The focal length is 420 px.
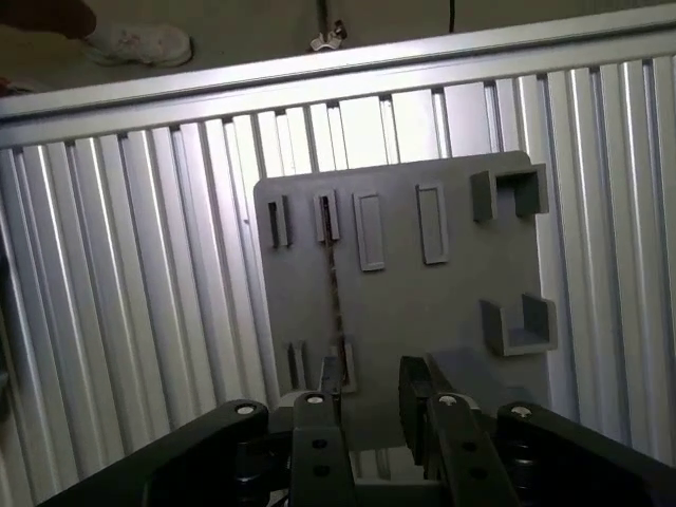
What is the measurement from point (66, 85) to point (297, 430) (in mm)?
1289

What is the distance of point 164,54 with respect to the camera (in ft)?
3.346

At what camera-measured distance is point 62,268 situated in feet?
1.038

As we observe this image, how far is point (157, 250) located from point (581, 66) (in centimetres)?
34.8

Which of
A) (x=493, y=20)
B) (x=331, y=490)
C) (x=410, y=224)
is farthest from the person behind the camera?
(x=493, y=20)

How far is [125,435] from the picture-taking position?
0.327 meters

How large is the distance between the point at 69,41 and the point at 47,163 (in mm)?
1008

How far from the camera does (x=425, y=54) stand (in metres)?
0.304

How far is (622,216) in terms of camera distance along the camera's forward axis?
317 millimetres

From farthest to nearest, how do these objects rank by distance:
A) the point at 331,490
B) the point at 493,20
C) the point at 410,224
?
the point at 493,20, the point at 410,224, the point at 331,490

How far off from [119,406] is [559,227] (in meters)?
0.369

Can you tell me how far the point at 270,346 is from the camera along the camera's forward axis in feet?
1.059

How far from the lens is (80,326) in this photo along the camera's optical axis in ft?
1.052

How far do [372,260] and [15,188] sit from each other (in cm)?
27.4

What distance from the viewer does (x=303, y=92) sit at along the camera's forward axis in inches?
12.12

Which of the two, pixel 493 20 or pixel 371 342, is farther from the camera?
pixel 493 20

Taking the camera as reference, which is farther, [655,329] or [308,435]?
[655,329]

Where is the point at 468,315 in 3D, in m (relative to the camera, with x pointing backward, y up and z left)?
(-0.314, -0.043, -0.098)

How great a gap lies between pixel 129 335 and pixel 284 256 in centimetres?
13.7

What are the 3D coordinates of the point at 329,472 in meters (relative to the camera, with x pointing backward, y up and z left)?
(-0.079, -0.041, 0.002)

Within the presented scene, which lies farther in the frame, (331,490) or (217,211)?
(217,211)

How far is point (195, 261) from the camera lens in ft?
1.043

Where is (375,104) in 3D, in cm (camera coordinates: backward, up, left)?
(-30.9, 11.4, -2.7)
